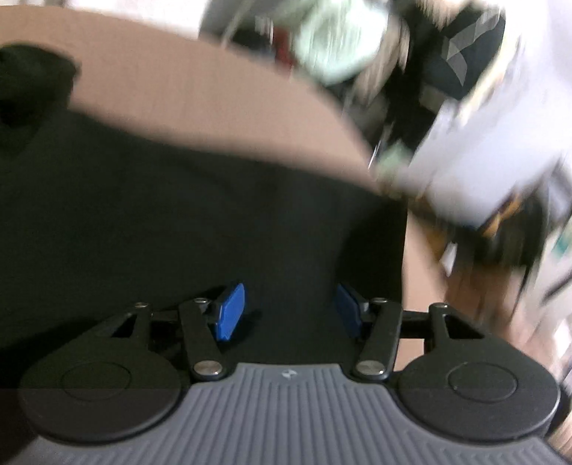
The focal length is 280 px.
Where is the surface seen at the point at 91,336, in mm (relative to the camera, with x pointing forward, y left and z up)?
(65, 60, -32)

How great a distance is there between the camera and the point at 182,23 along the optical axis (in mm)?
611

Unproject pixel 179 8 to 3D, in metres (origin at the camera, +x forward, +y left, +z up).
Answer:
(0.569, 0.317, 0.660)

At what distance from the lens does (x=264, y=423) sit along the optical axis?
0.046m

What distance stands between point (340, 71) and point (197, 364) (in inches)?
48.84

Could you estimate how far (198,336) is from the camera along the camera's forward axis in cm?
7.7

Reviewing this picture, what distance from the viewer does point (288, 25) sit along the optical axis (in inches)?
34.55

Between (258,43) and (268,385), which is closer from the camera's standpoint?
(268,385)

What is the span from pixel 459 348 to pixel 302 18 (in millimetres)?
1168

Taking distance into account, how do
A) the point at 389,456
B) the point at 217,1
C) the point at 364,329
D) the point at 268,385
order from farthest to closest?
the point at 217,1 > the point at 364,329 > the point at 268,385 > the point at 389,456

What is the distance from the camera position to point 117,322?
78 millimetres

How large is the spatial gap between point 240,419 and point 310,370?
0.074 feet

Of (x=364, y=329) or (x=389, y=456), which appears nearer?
(x=389, y=456)

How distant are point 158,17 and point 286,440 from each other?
0.923 metres

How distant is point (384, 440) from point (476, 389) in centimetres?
2.7

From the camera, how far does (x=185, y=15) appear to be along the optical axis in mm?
596

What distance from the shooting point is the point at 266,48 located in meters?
0.894

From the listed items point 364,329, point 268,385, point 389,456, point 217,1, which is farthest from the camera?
point 217,1

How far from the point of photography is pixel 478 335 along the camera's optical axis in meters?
0.070

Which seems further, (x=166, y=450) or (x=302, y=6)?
(x=302, y=6)

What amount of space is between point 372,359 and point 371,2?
122.7 cm

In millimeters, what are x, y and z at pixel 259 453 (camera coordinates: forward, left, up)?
(39, 5, -40)

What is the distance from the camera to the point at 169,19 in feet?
1.910
